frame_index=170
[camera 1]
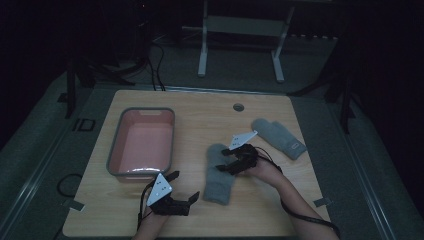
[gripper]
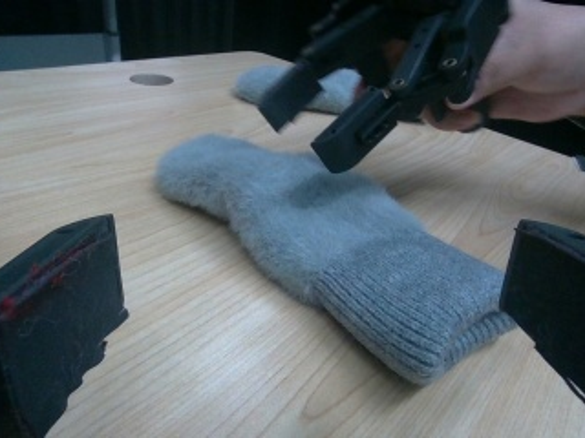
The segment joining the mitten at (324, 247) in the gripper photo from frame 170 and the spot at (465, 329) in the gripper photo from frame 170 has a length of 70 mm.
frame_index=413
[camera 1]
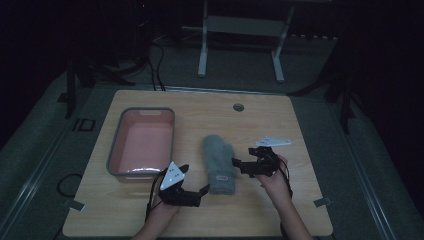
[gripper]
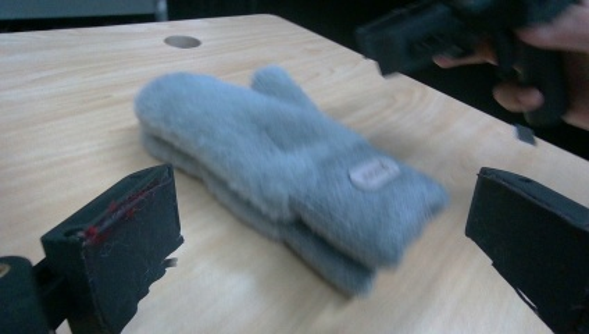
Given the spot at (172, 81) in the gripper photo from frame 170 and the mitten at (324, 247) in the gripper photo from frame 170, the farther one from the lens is the spot at (172, 81) in the gripper photo from frame 170.
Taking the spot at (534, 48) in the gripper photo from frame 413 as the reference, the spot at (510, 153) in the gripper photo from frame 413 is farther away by 140 mm.
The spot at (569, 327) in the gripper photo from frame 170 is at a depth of 78 mm.
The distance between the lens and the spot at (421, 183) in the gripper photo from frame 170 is 325 mm.
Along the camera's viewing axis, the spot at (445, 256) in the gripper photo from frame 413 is 213 mm out.
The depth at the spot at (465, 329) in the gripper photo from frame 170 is 162 mm.
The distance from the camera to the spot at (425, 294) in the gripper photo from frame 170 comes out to 163 mm.
